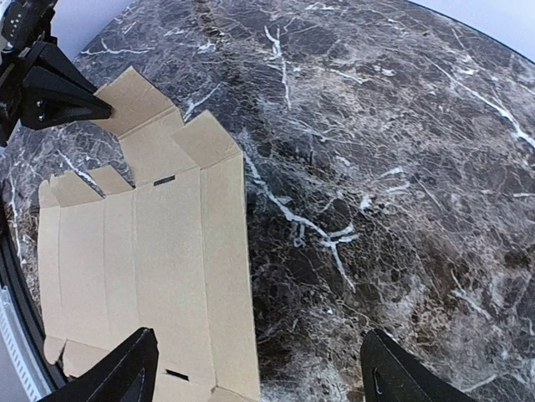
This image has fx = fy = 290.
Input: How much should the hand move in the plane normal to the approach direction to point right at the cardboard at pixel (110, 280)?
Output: Move the gripper 0.162 meters to the left and 0.107 meters down.
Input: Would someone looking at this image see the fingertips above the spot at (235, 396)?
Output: Yes.
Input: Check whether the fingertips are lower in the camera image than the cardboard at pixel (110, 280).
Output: Yes.
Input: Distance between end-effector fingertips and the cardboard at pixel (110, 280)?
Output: 0.244 meters from the fingertips.
